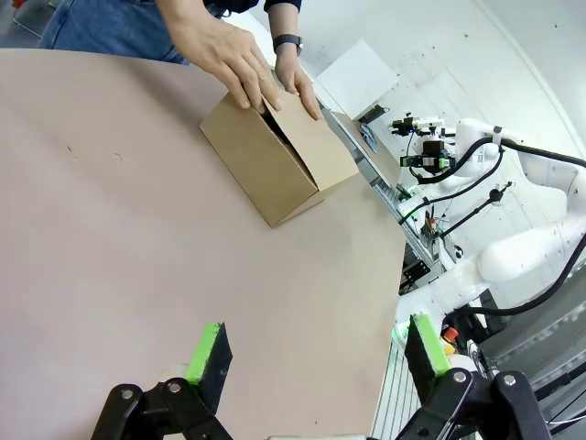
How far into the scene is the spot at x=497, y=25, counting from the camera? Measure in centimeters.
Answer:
248.1 centimeters or so.
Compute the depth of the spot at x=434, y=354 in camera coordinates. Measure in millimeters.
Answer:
Around 104 millimeters.
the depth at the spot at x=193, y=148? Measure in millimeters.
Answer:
Roughly 410 millimeters.
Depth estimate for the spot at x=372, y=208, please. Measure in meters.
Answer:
About 0.859 meters.
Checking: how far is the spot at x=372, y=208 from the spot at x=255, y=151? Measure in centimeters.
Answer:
Best guess: 51.4 centimeters.
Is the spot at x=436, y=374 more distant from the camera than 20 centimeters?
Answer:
No
